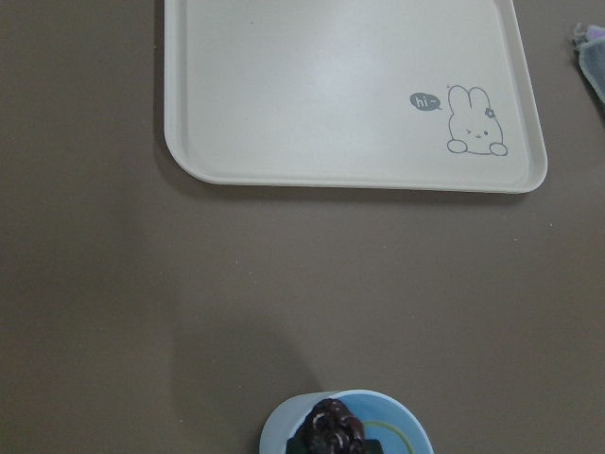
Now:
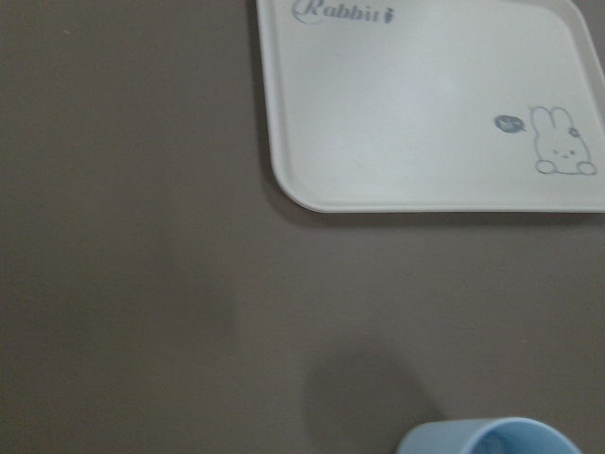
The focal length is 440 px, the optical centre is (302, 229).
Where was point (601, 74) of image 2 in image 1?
[523, 55]
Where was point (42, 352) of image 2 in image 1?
out of view
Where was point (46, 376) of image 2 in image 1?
out of view
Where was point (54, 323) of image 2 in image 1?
out of view
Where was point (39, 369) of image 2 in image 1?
out of view
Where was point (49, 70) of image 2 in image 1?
out of view
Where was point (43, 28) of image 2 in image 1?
out of view
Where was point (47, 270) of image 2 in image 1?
out of view
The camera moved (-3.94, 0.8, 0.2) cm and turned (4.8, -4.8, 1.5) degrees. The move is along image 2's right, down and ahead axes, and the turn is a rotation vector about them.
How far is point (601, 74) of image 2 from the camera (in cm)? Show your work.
Match in image 1: (523, 55)
Lens distortion: small
With the camera's turn undone = (523, 55) rotated by (-4.8, 4.8, -1.5) degrees = (559, 83)
Disparity in x = 559 − 601 = -42 px
Pixels from centre = 559 − 302 = 257 px
Depth = (focal length × move right − pixels from centre × move ahead) / disparity = (440 × (-3.94) − 257 × 0.2) / (-42) = (-1733.6 − 51.4) / (-42) = -1785 / (-42) = 42.5 cm
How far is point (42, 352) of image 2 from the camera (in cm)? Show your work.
Match in image 1: out of view, so can't triangulate
Depth ≈ 23.1 cm
